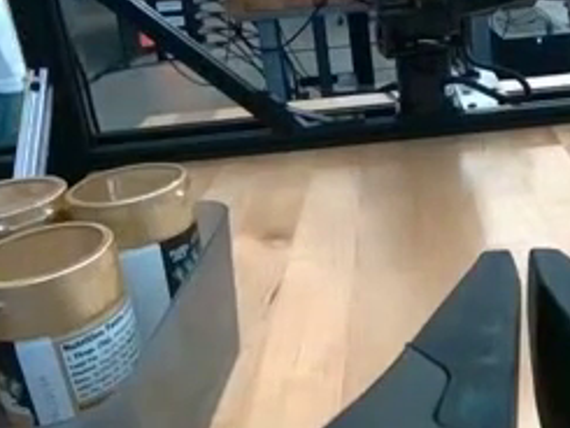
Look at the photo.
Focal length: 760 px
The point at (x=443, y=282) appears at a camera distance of 48.4 cm.
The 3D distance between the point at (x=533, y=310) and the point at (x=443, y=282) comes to 39.5 cm.
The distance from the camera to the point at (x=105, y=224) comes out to 38.3 cm.
